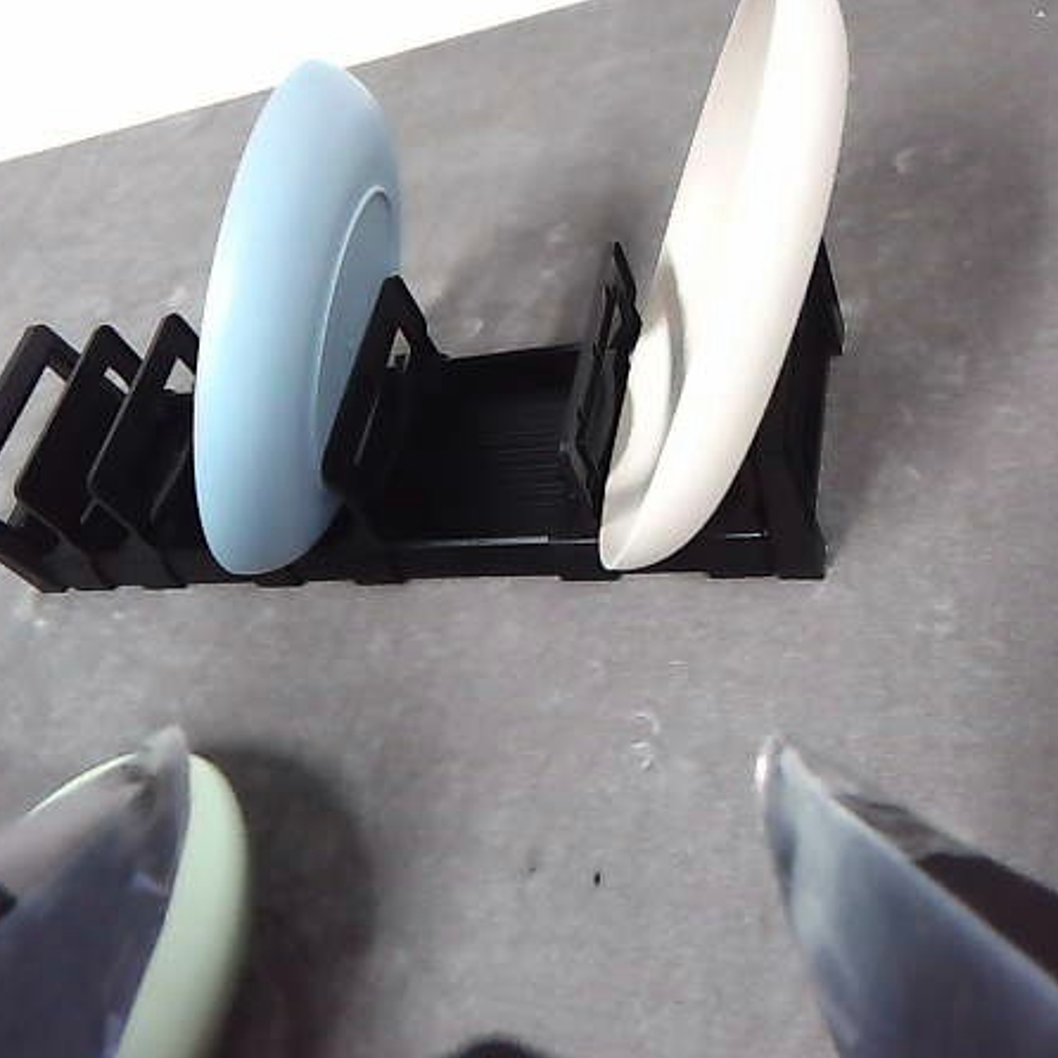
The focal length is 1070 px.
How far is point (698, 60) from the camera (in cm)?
57.1
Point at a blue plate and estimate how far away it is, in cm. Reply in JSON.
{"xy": [297, 314], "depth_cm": 33.9}
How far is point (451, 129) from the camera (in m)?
0.633
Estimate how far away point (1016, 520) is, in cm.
36.4
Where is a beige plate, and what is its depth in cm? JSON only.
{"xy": [719, 281], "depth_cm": 26.6}
